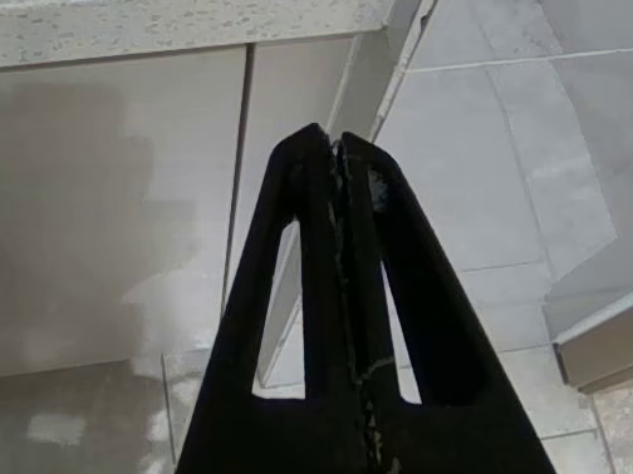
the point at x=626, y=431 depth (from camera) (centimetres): 112.7
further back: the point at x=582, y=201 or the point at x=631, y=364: point at x=631, y=364
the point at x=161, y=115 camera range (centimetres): 41.9
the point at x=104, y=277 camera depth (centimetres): 67.4
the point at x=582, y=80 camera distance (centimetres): 41.9
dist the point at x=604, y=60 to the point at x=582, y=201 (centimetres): 21.4
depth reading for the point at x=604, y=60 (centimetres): 40.2
